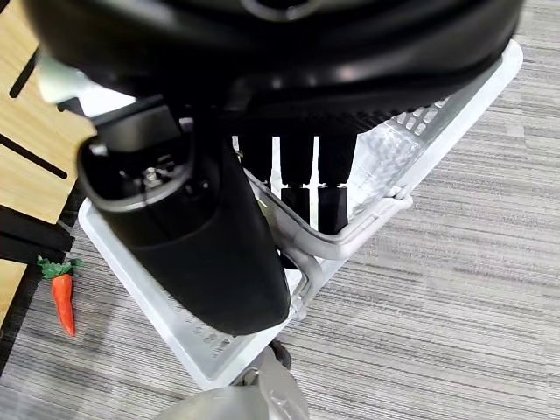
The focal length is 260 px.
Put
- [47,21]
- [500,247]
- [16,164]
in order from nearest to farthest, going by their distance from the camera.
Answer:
[47,21] → [16,164] → [500,247]

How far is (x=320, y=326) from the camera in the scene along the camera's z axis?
1.897 ft

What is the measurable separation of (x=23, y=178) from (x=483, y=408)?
1.01 meters

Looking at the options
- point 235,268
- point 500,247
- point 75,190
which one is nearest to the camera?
point 235,268

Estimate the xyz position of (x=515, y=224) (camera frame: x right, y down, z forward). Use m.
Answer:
(0.549, 0.016, 0.612)

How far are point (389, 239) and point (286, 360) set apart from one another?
0.35 meters

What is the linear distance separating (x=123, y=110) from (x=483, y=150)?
0.85 m

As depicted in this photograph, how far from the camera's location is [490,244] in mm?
603

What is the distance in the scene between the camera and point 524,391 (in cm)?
50.8

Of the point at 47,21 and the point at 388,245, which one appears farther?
the point at 388,245

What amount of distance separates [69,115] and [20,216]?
0.24 metres

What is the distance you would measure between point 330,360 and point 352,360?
45 mm

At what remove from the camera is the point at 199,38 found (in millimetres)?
41

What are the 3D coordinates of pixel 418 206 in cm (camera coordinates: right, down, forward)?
(34.0, -2.8, 64.5)

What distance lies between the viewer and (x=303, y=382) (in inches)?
21.63

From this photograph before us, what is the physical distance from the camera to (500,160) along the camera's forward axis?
665mm

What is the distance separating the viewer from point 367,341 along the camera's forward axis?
0.56m

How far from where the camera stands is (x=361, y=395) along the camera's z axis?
1.745 ft

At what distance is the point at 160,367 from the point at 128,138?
67.3 cm

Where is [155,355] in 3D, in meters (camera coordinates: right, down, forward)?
(-0.274, 0.306, 0.588)

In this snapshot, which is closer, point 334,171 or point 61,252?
point 334,171

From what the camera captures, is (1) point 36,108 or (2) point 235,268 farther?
(1) point 36,108

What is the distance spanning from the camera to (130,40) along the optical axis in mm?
40
